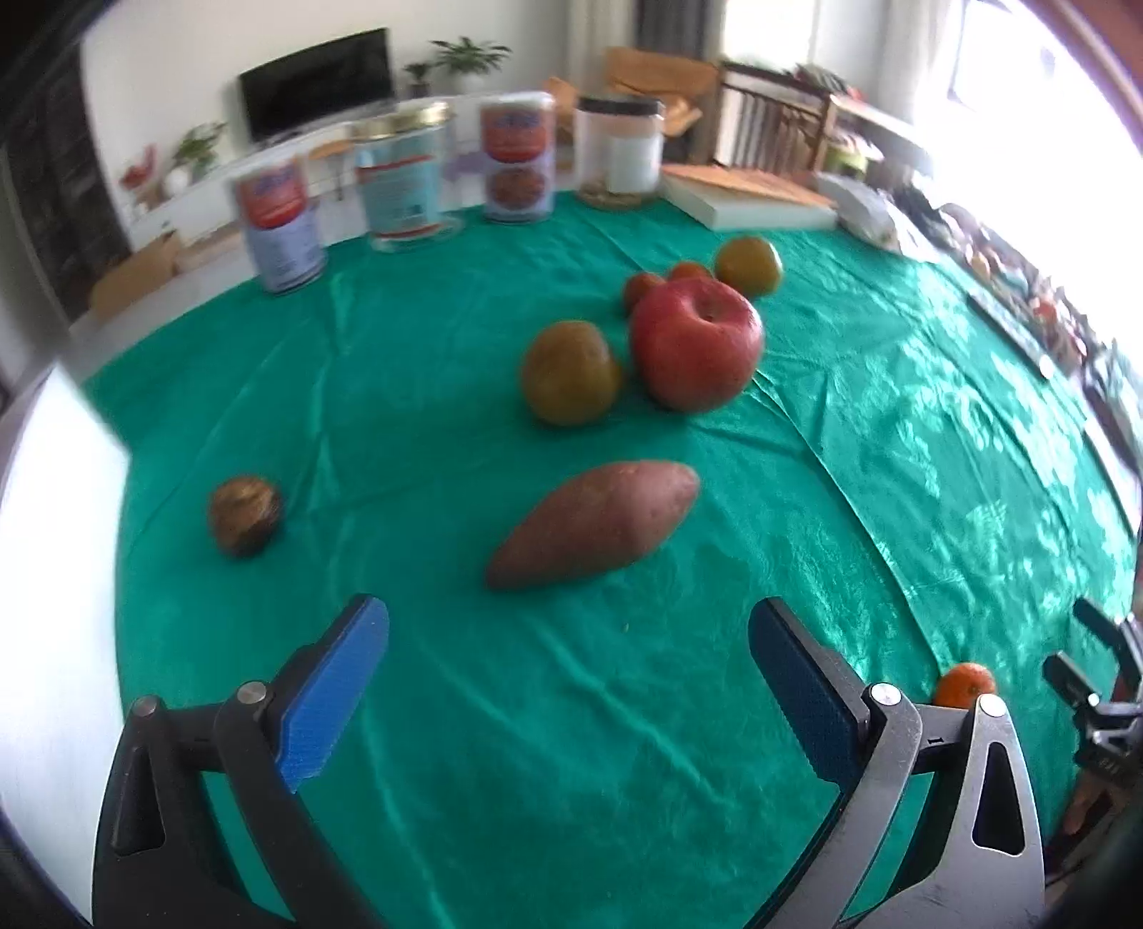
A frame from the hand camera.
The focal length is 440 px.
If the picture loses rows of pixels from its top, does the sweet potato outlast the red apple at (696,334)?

Yes

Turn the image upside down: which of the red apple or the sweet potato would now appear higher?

The sweet potato

